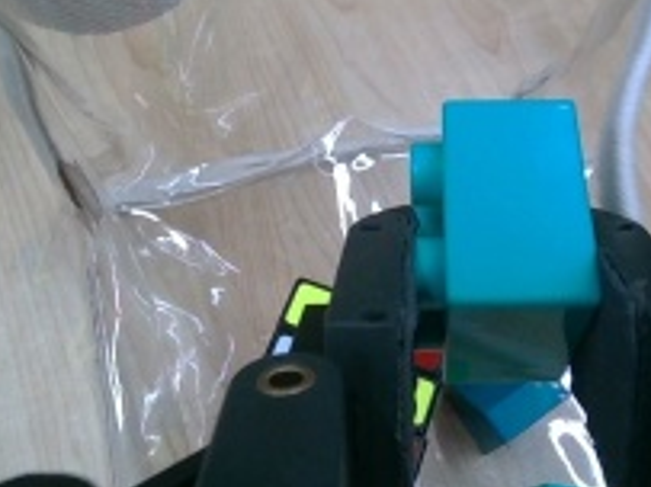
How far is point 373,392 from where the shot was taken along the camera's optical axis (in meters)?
0.07

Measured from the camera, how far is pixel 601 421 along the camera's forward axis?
0.08 meters

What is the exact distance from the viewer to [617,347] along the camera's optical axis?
0.08 meters

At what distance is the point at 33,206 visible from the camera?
11.97 inches

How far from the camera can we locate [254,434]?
0.07 m

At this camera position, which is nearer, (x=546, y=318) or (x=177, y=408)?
(x=546, y=318)

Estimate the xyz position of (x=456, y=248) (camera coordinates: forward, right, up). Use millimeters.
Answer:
(91, 18, -1)

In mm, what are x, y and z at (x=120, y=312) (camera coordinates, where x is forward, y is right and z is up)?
(286, -78, -26)

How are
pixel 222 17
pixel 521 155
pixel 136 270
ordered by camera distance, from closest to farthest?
pixel 521 155
pixel 136 270
pixel 222 17

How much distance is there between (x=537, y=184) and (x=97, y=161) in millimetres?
254

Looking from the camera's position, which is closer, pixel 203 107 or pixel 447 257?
pixel 447 257

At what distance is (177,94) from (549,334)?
268 millimetres

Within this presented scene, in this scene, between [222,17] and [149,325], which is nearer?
[149,325]

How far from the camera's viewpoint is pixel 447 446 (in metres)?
0.27

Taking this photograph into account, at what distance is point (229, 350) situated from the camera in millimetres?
281

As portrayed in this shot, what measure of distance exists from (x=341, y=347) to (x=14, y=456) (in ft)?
0.75

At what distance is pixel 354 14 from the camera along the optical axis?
35.0 centimetres

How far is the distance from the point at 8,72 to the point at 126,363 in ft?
0.41

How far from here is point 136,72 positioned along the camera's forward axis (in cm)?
33.3

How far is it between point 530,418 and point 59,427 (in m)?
0.17

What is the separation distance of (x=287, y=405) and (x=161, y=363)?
22.1 centimetres

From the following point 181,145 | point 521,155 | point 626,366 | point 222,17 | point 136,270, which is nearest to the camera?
point 626,366

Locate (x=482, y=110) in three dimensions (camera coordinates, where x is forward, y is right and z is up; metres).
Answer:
(0.104, 0.024, 0.020)
